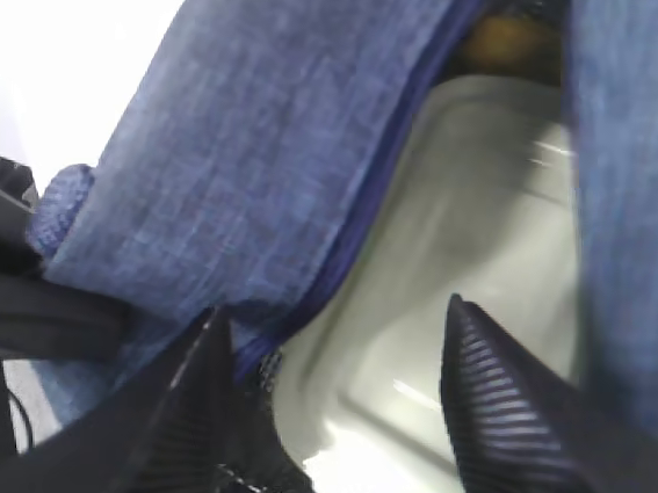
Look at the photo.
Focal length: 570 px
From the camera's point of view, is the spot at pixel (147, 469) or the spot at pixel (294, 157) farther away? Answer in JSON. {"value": "spot at pixel (294, 157)"}
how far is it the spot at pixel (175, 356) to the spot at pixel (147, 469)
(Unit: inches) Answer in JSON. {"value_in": 1.0}
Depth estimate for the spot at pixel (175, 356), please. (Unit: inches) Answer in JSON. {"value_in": 3.7}
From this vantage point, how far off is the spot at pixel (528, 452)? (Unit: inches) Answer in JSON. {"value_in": 3.0}
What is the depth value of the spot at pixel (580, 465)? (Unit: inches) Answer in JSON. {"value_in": 2.6}
